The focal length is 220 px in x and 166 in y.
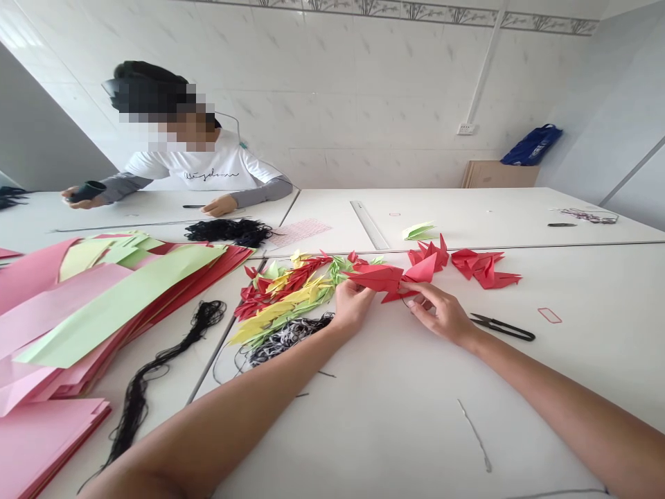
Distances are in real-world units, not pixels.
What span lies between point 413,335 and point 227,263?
0.454 meters

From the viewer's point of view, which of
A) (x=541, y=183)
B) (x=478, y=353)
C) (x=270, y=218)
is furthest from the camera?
(x=541, y=183)

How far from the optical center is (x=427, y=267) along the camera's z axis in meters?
0.414

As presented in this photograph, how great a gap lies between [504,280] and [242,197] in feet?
2.858

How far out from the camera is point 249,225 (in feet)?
2.266

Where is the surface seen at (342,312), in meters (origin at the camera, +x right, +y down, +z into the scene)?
(0.018, 0.126, 0.334)

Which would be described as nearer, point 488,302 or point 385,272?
point 385,272

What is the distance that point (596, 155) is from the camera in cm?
98.3

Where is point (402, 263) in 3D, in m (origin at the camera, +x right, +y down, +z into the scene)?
(0.175, 0.047, 0.522)

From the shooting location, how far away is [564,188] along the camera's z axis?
4.055 ft

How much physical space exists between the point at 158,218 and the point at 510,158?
2.338m

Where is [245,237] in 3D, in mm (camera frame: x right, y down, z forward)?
(-211, -39, 622)

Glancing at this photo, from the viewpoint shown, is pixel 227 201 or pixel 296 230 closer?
pixel 296 230

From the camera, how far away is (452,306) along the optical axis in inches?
11.56

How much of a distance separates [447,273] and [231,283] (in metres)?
0.469

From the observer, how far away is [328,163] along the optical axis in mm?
1846

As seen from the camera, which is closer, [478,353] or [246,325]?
[478,353]

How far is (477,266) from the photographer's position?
1.476 ft

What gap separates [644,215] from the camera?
2.943ft

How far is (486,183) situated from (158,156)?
210.2cm

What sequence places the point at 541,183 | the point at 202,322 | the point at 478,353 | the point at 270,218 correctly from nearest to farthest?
the point at 478,353 < the point at 202,322 < the point at 270,218 < the point at 541,183

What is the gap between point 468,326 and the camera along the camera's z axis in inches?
11.14

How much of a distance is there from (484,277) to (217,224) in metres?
0.694
